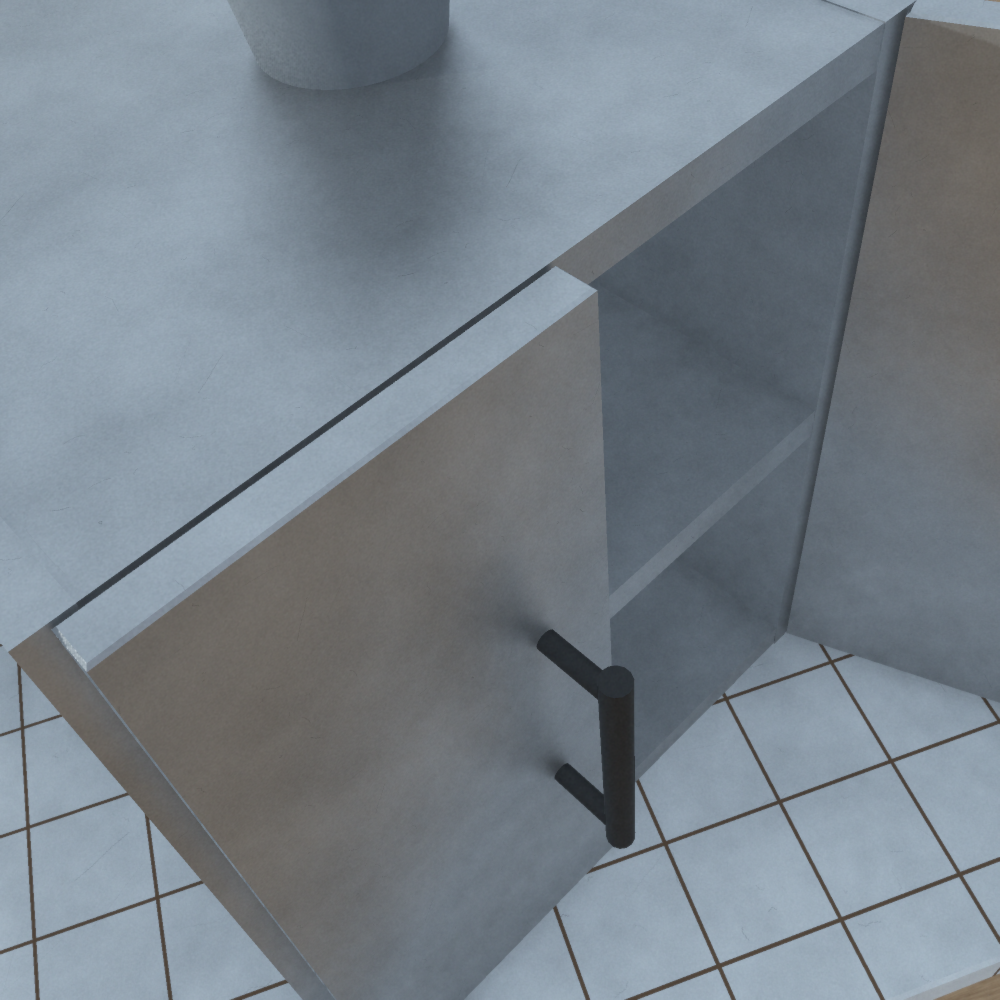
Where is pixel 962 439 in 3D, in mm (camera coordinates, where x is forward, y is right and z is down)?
(440, 181, -24)

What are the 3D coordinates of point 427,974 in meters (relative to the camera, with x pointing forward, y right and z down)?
(0.443, -0.029, 0.187)

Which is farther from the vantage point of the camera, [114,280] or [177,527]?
[114,280]

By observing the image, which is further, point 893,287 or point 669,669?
point 669,669

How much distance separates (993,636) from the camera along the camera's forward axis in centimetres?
52.2

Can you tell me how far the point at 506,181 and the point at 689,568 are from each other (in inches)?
13.86

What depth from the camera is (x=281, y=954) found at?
1.228ft

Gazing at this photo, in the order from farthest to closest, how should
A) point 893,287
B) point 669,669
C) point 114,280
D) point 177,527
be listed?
point 669,669 → point 893,287 → point 114,280 → point 177,527

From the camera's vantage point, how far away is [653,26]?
33.7cm

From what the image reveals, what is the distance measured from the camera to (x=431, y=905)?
406 millimetres

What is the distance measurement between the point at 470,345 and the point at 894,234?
7.80 inches

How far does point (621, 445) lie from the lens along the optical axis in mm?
453

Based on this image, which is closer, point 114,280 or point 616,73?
point 114,280

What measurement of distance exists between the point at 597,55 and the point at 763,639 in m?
0.338

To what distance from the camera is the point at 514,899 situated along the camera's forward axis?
470 millimetres

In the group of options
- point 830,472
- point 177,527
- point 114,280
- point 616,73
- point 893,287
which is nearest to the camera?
point 177,527

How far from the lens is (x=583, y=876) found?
0.523 meters

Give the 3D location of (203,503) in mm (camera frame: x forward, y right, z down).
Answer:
(236, -62, 1)

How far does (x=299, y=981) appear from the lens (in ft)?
1.301

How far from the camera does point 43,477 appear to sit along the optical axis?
245 mm

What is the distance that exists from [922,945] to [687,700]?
149mm

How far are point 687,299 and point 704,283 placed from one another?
0.016 metres

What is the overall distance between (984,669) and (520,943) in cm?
25.7
